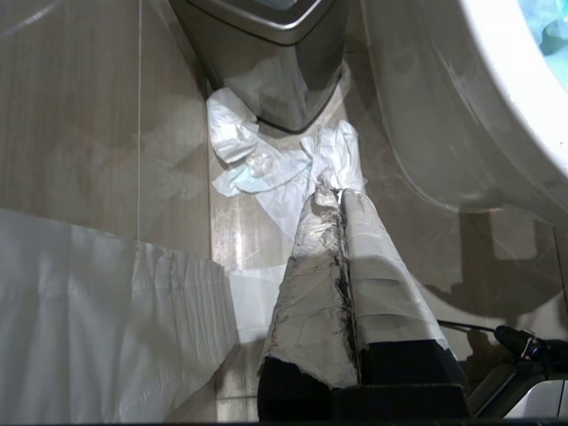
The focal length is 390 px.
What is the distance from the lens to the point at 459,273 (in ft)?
2.10

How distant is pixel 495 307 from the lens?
2.050 ft

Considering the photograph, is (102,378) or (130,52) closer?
(102,378)

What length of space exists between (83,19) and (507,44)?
355 millimetres

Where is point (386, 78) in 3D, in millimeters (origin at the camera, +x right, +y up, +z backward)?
(180, 236, -671)

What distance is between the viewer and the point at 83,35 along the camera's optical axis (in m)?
0.35

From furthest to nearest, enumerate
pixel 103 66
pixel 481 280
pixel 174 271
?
pixel 481 280, pixel 103 66, pixel 174 271

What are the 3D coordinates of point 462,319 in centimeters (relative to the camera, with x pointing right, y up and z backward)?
(29.9, -17.8, -62.4)

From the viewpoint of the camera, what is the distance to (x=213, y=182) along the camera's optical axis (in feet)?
2.28

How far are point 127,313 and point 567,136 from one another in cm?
30.2

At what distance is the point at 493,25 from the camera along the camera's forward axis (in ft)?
0.93

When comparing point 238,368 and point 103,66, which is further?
point 238,368

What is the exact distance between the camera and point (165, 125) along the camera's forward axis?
1.727 ft

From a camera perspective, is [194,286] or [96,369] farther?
[194,286]

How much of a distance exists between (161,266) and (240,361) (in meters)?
0.45

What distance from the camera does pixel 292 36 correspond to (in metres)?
0.44

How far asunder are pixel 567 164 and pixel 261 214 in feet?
1.61

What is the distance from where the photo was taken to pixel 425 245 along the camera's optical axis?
657 mm

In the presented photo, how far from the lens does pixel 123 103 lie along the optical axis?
16.39 inches

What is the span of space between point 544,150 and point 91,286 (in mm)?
292

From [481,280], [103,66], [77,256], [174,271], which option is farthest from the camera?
[481,280]

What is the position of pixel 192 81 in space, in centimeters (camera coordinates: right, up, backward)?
(-15.2, 22.1, -65.7)

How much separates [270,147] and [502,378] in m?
0.49
